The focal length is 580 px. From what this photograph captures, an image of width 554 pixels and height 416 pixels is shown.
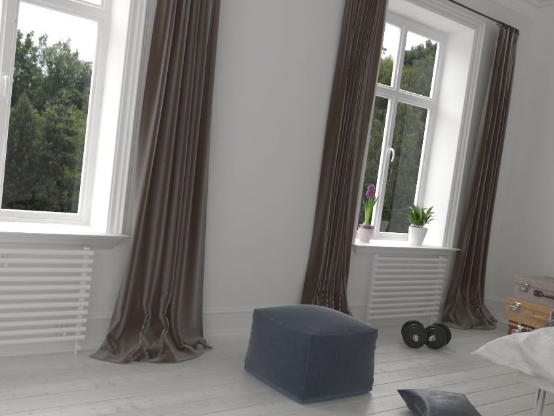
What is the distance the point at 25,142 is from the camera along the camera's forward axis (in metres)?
3.33

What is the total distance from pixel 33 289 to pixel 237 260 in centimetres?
135

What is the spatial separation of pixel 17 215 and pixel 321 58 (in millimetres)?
2268

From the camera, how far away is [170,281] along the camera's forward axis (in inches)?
134

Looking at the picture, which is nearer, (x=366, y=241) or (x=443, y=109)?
(x=366, y=241)

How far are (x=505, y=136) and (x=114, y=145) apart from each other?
12.7 feet

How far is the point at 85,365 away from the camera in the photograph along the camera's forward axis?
10.0 ft

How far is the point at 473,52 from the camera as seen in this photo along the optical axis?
204 inches

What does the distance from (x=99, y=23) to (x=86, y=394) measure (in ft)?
7.01

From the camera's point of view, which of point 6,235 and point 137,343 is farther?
point 137,343

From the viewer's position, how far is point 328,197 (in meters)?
4.20

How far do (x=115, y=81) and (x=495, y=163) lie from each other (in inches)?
140

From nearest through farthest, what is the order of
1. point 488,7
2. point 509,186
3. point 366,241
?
1. point 366,241
2. point 488,7
3. point 509,186

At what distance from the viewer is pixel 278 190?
4.04 meters

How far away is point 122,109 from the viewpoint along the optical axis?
130 inches

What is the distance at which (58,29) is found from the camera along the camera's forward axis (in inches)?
133

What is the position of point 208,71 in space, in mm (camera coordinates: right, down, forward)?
(-405, -811, 3455)

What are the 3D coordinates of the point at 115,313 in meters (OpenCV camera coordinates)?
(-0.93, 0.61, 3.32)

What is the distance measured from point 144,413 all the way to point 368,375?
1232mm

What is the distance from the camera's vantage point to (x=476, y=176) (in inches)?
206

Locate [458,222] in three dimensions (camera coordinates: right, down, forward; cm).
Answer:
(165, 14, 533)

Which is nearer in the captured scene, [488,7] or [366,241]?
[366,241]

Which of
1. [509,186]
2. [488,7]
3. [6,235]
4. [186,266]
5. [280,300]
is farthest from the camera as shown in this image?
[509,186]
